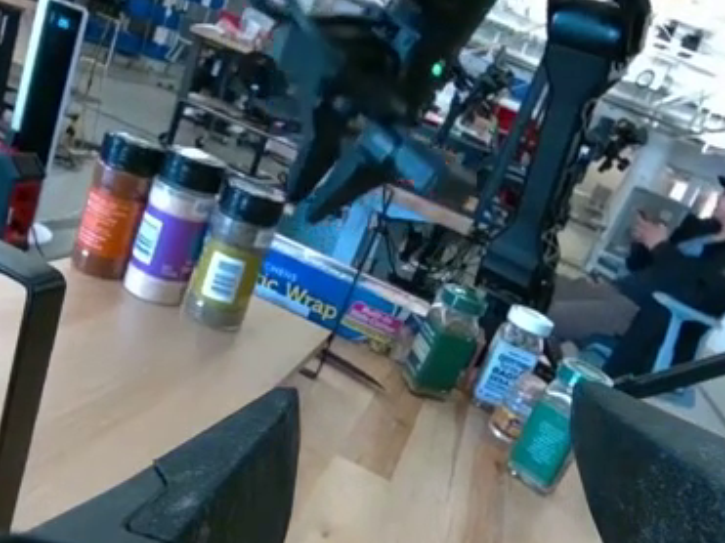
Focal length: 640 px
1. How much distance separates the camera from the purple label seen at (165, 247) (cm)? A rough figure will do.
45
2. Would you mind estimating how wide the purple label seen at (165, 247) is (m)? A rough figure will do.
0.04
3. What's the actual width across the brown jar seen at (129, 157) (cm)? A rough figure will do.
4
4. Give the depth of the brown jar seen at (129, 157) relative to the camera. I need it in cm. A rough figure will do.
44
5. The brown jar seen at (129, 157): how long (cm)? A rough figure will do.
11
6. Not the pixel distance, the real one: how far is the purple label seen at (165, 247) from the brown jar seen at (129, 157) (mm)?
67
